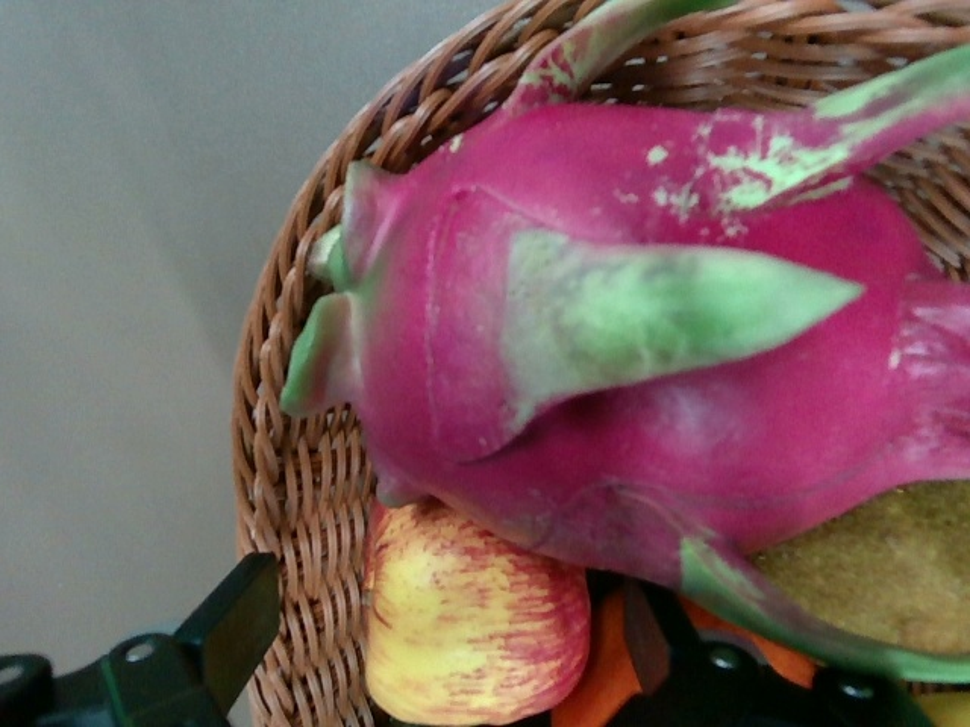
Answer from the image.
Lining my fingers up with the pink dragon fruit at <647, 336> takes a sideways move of 0.029 m to the right.
